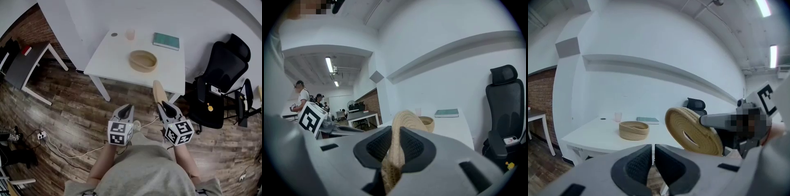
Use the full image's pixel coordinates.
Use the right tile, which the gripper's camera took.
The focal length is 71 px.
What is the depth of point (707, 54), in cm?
91.0
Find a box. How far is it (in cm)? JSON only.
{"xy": [633, 130], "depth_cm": 41.5}
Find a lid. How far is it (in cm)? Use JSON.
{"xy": [691, 131], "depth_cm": 18.7}
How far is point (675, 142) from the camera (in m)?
0.443
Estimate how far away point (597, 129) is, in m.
0.464
